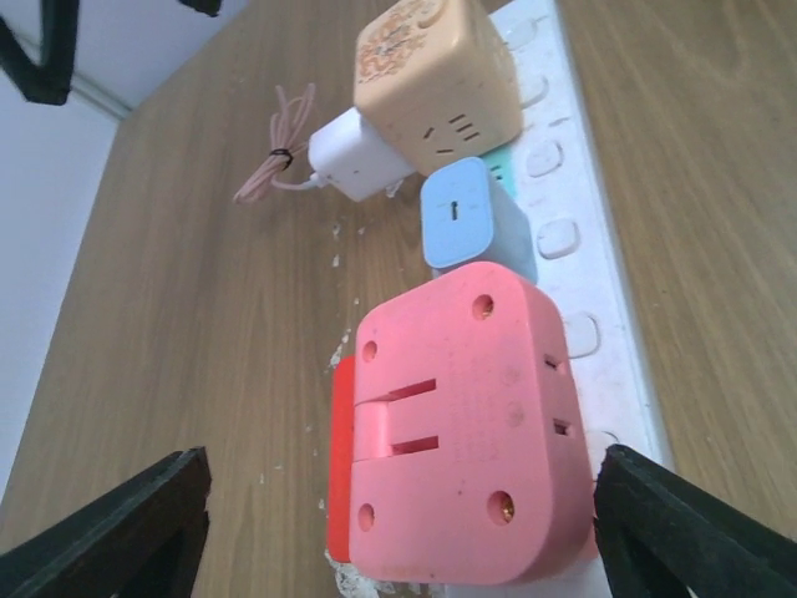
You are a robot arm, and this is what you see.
How would the fingertips need to move, in mm along the camera axes x forward, y right, z up, to reach the beige cube adapter? Give x, y, z. 98, 13, 125
